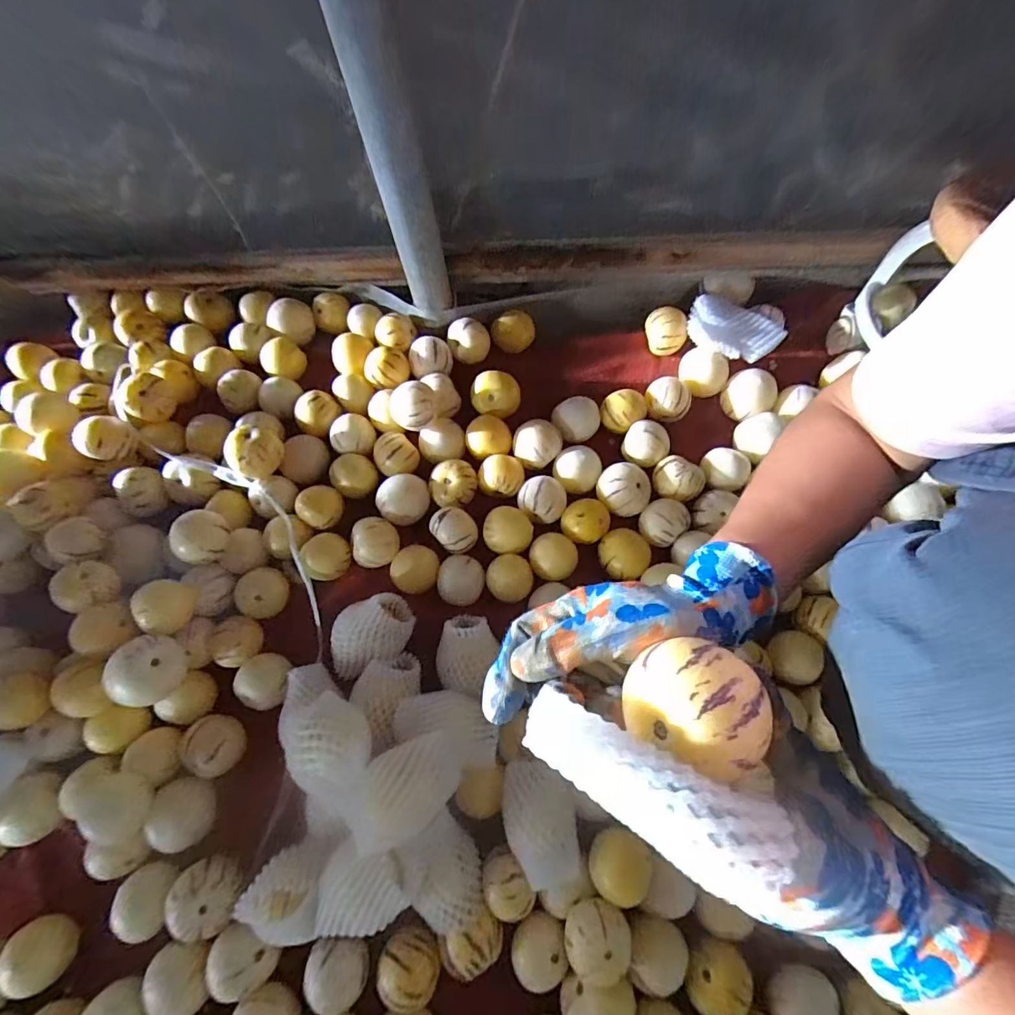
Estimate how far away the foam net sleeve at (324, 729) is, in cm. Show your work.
Endpoints: (321, 664), (321, 795)
Physical size ≈ 11.6 cm
Size in pixels = 795 − 664 = 131 px
Focal length ≈ 480 px
Distance from the camera = focal length × physical size / size in pixels = 480 × 11.6 / 131 = 42.5 cm
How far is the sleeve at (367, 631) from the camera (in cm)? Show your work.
Endpoints: (330, 654), (410, 609)
Physical size ≈ 9.5 cm
Size in pixels = √((410 − 330)² + (654 − 609)²) = 92 px
Distance from the camera = focal length × physical size / size in pixels = 480 × 9.5 / 92 = 49.6 cm
